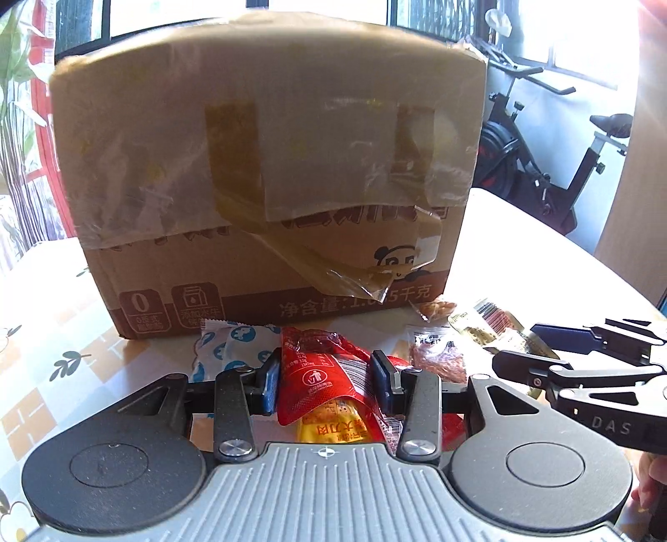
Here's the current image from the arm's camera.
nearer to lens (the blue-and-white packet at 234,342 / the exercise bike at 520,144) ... blue-and-white packet
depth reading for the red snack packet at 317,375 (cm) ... 12
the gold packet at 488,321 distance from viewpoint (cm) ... 21
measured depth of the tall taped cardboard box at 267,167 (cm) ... 17
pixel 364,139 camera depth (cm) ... 17
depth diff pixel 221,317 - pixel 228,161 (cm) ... 7
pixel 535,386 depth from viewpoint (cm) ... 14
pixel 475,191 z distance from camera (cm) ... 56
